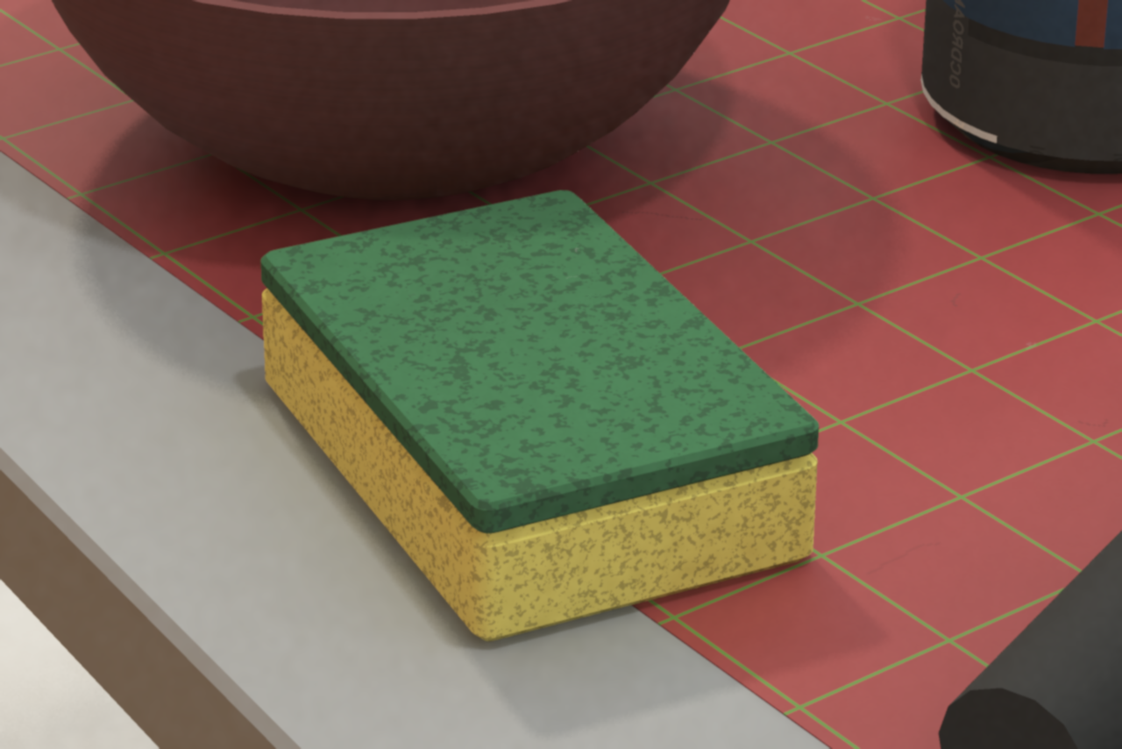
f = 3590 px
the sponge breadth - 7.6 centimeters
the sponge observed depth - 60.1 centimeters
